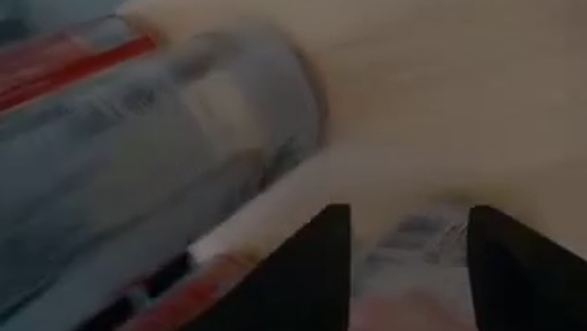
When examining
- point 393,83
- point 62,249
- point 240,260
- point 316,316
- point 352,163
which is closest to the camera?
point 316,316

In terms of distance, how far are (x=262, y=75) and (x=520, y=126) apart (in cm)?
7.6

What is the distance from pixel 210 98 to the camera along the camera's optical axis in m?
0.169

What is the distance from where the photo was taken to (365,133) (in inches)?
7.61

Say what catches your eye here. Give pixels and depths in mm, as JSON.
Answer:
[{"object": "can", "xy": [38, 193], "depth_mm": 134}]

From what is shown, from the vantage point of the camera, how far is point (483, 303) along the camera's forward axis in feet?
0.308

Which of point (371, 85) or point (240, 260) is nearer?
point (371, 85)

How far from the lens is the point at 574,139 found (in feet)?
0.483

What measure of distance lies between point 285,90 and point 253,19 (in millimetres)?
31

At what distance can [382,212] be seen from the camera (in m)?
0.207

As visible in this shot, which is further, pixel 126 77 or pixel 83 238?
pixel 126 77

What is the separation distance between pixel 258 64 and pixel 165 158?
4.5 cm

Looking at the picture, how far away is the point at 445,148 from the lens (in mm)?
175

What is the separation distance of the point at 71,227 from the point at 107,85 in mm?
42

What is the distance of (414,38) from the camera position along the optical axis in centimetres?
16.4

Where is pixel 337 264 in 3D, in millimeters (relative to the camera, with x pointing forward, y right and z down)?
(84, 6, 13)

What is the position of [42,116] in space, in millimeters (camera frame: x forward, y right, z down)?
(149, -59, -12)

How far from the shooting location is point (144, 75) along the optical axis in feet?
0.548
